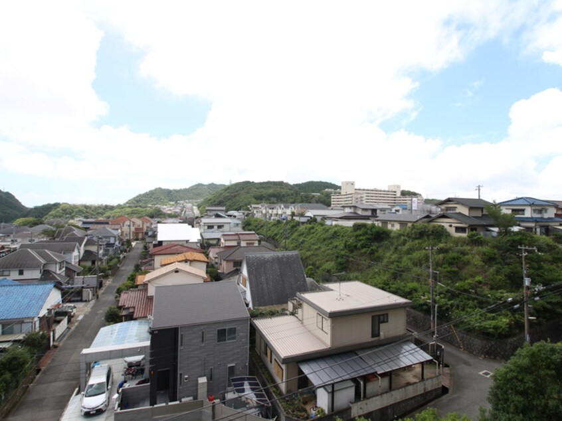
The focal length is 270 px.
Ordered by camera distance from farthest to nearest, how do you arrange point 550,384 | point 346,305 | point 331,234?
point 331,234, point 346,305, point 550,384

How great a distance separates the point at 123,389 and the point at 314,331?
29.0 ft

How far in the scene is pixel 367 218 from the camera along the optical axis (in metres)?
39.9

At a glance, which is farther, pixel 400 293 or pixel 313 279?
pixel 313 279

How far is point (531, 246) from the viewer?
64.2 feet

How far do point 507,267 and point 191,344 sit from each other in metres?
20.2

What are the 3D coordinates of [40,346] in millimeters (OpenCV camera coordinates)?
(-13435, 7600, 15273)

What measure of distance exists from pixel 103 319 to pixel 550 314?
99.5ft

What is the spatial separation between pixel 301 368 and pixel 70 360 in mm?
13691

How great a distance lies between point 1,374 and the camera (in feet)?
36.8

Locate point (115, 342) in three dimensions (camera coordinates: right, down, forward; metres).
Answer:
(-8.73, 6.97, 14.43)

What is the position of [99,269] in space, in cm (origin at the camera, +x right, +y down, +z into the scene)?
(-2155, 708, 3250)

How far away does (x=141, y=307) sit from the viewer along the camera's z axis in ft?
63.2

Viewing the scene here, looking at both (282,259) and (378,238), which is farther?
(378,238)

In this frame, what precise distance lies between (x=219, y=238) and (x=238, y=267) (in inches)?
752

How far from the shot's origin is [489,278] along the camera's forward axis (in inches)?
712

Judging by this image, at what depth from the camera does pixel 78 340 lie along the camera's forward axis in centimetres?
1788

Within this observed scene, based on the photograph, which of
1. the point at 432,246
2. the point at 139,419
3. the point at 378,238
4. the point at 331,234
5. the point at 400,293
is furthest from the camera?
the point at 331,234

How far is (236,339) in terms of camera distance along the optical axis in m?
12.9

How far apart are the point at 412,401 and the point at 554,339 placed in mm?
11681

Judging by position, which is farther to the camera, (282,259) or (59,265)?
(59,265)

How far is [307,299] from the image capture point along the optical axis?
13.9 metres

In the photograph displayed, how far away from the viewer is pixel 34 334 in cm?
1485
